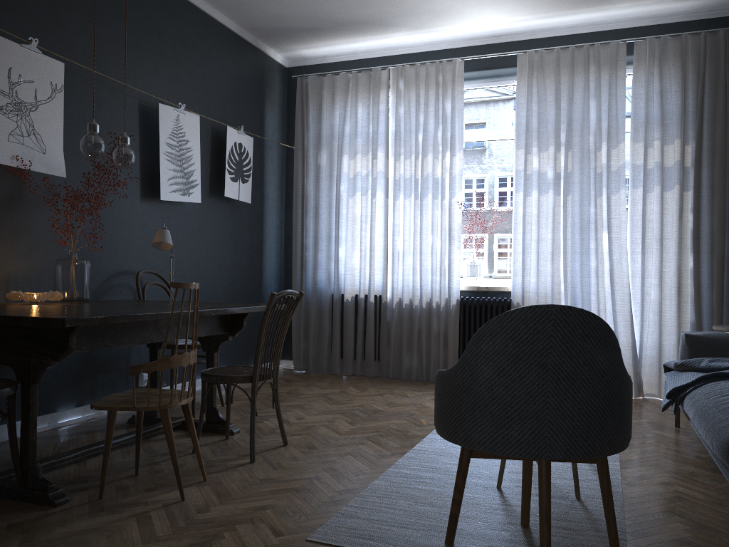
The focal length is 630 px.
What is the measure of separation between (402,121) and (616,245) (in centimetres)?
210

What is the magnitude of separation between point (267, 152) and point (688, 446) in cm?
419

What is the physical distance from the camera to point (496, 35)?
5.43 meters

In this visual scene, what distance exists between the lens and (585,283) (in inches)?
196

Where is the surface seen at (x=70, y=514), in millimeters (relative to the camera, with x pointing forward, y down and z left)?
(2296, 840, 1068)

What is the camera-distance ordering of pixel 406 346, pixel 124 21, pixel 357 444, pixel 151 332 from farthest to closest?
1. pixel 406 346
2. pixel 124 21
3. pixel 357 444
4. pixel 151 332

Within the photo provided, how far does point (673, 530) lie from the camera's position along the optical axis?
88.1 inches

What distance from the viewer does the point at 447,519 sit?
90.5 inches

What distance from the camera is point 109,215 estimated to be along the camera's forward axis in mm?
4026

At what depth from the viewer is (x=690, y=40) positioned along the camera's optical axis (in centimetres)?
478

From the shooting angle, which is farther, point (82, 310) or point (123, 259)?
point (123, 259)

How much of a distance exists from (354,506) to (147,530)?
748 millimetres

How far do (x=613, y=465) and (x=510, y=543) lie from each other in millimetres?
1167

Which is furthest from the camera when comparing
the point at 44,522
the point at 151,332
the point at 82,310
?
the point at 151,332

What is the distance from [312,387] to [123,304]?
6.94 feet

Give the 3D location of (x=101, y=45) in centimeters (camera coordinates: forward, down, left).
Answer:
(393, -148, 164)

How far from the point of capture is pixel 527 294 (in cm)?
516

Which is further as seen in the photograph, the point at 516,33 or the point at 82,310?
the point at 516,33

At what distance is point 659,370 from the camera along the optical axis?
4.84 m

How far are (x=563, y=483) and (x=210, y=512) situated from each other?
1484mm

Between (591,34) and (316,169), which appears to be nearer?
(591,34)

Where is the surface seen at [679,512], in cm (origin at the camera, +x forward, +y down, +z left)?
(242, 88, -121)

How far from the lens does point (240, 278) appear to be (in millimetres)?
5481
